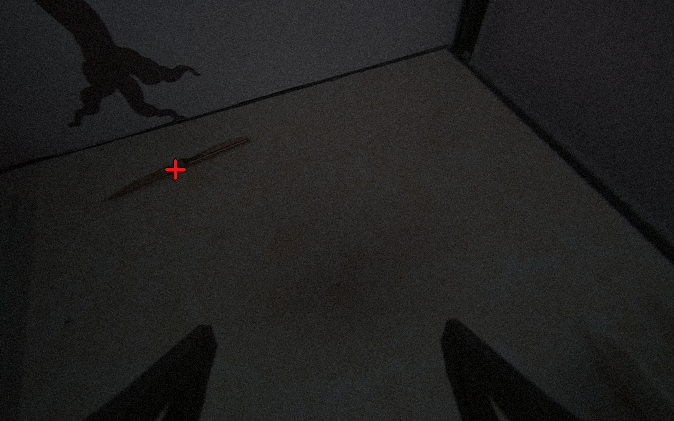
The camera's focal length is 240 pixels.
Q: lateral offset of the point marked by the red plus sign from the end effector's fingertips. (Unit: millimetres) 221 millimeters left
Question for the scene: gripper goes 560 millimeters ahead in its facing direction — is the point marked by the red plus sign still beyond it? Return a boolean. false
